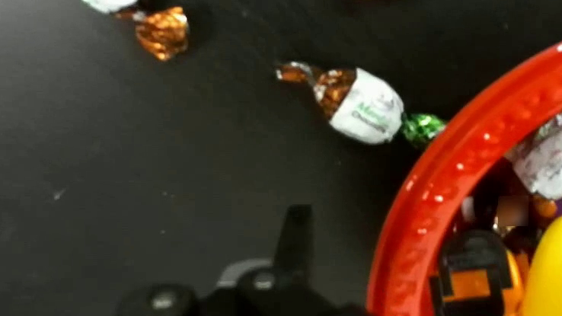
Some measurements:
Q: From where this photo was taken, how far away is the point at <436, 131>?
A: Approx. 18.6 cm
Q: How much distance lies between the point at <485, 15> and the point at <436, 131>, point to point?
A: Approx. 4.2 cm
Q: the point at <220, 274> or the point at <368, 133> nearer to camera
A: The point at <368, 133>
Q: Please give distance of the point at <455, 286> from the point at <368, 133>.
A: Approx. 5.8 cm
